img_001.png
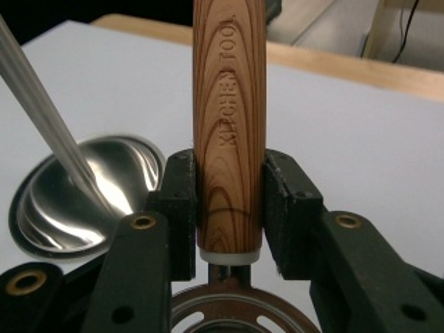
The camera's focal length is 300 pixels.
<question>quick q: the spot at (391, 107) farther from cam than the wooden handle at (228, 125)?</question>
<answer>yes</answer>
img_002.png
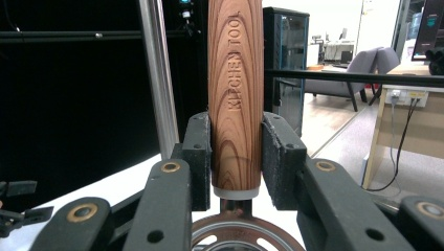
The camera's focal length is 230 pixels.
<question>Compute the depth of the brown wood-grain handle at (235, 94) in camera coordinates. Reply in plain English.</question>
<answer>About 9.6 centimeters from the camera.</answer>
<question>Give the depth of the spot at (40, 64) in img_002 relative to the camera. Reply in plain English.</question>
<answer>Roughly 86.5 centimeters.</answer>
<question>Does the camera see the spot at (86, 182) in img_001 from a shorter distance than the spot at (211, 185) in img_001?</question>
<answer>no</answer>
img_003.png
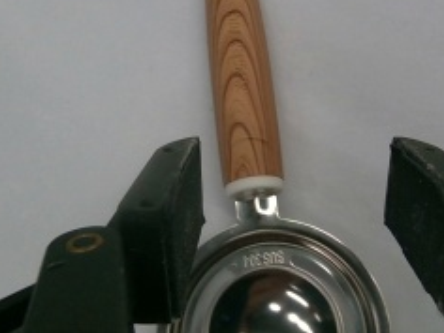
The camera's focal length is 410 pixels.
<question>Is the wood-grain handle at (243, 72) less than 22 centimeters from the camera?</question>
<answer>yes</answer>
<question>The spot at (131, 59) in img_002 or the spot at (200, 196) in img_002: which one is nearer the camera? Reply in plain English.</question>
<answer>I'd say the spot at (200, 196) in img_002.</answer>
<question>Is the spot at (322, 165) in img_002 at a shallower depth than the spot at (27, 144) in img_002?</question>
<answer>yes</answer>
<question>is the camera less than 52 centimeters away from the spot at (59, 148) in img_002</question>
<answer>no</answer>
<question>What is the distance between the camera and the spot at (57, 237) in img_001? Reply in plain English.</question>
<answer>24.4 centimeters, roughly.</answer>
